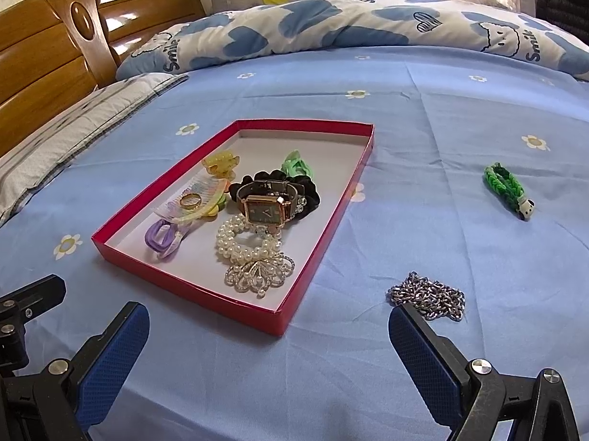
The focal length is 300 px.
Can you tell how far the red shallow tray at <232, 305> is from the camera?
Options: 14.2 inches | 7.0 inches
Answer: 7.0 inches
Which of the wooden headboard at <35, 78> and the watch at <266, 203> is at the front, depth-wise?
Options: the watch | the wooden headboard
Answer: the watch
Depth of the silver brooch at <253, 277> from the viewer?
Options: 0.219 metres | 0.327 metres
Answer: 0.219 metres
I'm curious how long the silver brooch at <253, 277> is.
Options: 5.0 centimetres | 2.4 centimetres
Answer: 5.0 centimetres
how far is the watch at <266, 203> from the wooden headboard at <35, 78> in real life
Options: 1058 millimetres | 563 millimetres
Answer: 1058 millimetres
